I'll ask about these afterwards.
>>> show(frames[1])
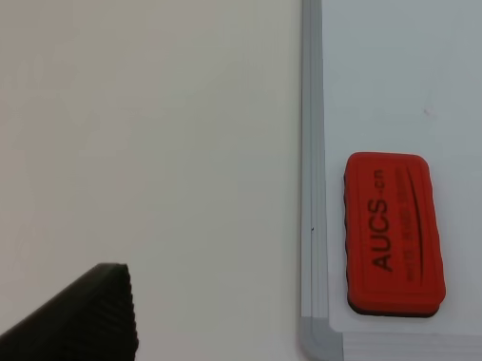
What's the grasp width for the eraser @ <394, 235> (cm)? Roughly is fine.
Approx. 6 cm.
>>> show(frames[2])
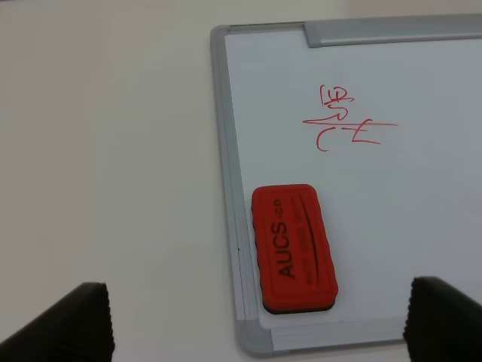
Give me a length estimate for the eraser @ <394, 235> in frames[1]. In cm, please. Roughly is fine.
Approx. 11 cm.
